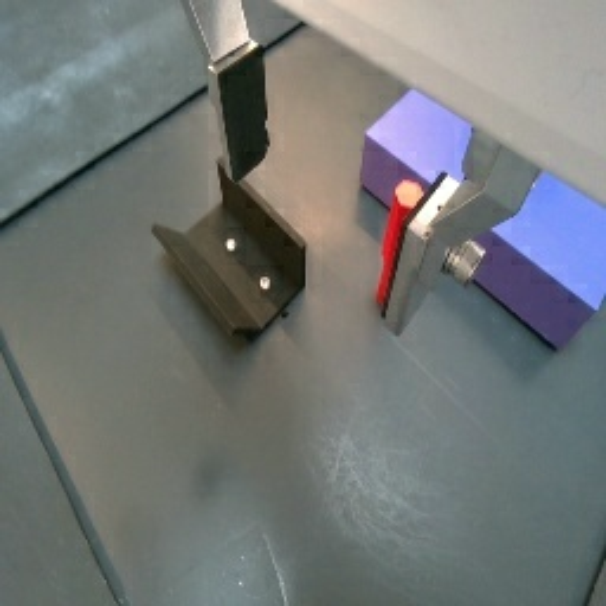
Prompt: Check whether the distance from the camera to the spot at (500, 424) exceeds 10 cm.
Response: Yes.

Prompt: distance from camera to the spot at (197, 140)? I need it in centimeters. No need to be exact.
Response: Approximately 45 cm.

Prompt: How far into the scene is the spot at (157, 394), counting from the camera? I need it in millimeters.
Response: Approximately 310 mm.

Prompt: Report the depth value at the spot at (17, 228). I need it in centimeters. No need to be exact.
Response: Approximately 39 cm.

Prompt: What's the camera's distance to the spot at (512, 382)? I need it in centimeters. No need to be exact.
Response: Approximately 31 cm.

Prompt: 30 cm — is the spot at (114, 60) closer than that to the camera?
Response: No.

